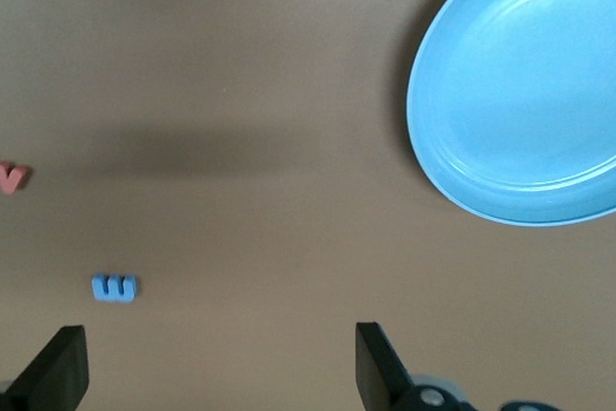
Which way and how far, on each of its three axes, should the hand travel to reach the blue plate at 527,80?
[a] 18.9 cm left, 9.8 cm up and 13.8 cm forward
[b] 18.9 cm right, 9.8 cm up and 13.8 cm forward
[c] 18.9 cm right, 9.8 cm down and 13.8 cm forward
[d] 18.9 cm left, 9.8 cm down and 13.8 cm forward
[b]
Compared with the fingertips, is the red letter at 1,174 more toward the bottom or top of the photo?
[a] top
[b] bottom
[a]
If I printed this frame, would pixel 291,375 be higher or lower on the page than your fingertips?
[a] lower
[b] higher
[a]
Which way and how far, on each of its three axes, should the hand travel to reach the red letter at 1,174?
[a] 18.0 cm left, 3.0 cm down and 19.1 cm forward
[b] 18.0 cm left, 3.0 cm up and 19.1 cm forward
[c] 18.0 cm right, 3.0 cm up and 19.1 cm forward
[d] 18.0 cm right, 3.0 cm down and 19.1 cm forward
[b]
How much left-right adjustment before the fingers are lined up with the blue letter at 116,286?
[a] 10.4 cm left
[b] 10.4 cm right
[a]
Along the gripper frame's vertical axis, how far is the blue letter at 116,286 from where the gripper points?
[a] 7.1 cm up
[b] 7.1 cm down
[b]
